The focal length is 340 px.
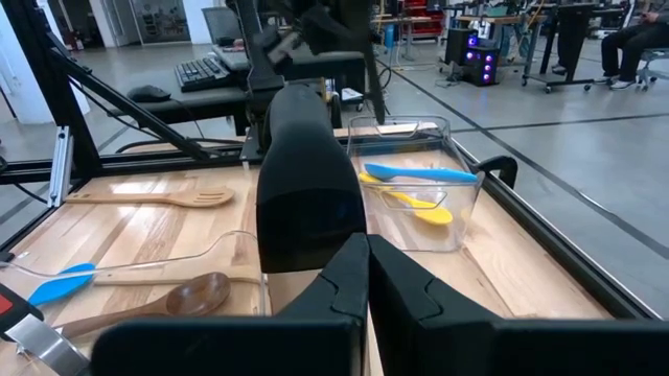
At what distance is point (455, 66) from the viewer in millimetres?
4780

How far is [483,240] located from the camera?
17.89 inches

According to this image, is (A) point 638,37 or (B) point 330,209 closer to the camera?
(B) point 330,209

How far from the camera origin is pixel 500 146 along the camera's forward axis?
282.9 cm

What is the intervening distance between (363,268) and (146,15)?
6171 millimetres

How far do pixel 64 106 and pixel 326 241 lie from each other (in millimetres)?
674

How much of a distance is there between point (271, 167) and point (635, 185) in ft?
9.405

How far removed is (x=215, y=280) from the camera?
0.376 meters

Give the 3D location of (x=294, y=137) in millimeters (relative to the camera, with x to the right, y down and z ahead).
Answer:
(-18, -23, 153)

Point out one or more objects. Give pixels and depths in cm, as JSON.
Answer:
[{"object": "yellow spoon", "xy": [424, 209], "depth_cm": 42.8}, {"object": "blue spoon", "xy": [419, 171], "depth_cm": 47.9}]

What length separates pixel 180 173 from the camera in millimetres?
673

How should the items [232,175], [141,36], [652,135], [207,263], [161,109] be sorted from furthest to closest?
1. [141,36]
2. [652,135]
3. [161,109]
4. [232,175]
5. [207,263]

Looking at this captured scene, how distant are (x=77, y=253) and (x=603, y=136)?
3.702 m

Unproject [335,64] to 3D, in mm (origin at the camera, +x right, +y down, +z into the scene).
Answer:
(0, -384, 1046)

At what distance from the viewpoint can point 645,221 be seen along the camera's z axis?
1873mm

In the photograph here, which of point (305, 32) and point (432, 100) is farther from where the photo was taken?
point (432, 100)

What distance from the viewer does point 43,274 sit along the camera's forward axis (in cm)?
42.7

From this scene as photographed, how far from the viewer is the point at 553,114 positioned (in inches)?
137.78
